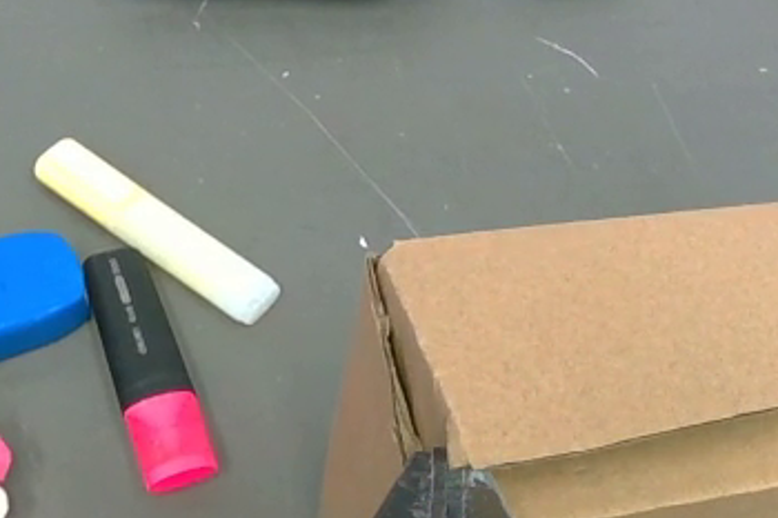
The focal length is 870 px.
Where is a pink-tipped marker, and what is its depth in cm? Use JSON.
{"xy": [152, 383], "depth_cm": 32.4}
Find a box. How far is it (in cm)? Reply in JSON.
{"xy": [739, 412], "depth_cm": 14.7}
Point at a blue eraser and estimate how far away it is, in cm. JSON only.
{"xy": [10, 294], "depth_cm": 32.5}
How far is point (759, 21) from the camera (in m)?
0.529
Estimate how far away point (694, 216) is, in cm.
18.2
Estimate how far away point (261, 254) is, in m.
0.380
